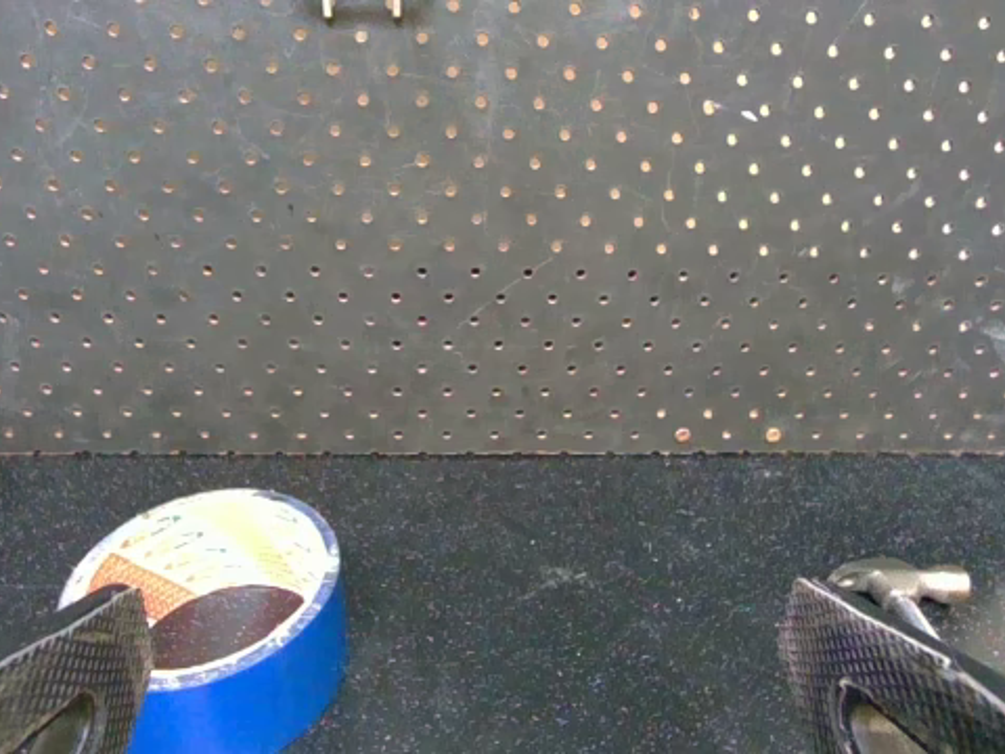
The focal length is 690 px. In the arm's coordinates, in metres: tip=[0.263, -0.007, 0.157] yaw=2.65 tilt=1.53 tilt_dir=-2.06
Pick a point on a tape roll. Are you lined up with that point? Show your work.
Tape roll: at (227, 556)
Where the gripper would land, going straight down: below the image
Error right in the image ≈ -0.098 m
Error up in the image ≈ 0.135 m
Image right, in the arm's axes = (cos(yaw), sin(yaw)) = (cos(2.65), sin(2.65)) = (-0.882, 0.472)
Image up, in the arm's axes = (-sin(yaw), cos(yaw)) = (-0.472, -0.882)
Move = error right × image right + error up × image up = -0.098 × (-0.882, 0.472) + 0.135 × (-0.472, -0.882) = (0.023, -0.165) m
Goal = tip + move = (0.263, -0.007) + (0.023, -0.165) = (0.286, -0.172) m
Length of the move = √(0.023² + (-0.165)²) = 0.167 m
Lined up (within 0.02 m)? 0.167 ≥ 0.02, so no
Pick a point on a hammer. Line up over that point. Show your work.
Hammer: at (886, 579)
Where the gripper would land, going straight down: below the image
Error right in the image ≈ 0.177 m
Error up in the image ≈ 0.137 m
Image right, in the arm's axes = (cos(yaw), sin(yaw)) = (cos(2.65), sin(2.65)) = (-0.882, 0.472)
Image up, in the arm's axes = (-sin(yaw), cos(yaw)) = (-0.472, -0.882)
Move = error right × image right + error up × image up = 0.177 × (-0.882, 0.472) + 0.137 × (-0.472, -0.882) = (-0.221, -0.037) m
Goal = tip + move = (0.263, -0.007) + (-0.221, -0.037) = (0.042, -0.044) m
Length of the move = √((-0.221)² + (-0.037)²) = 0.224 m
Already lined up (within 0.02 m)? 0.224 ≥ 0.02, so no
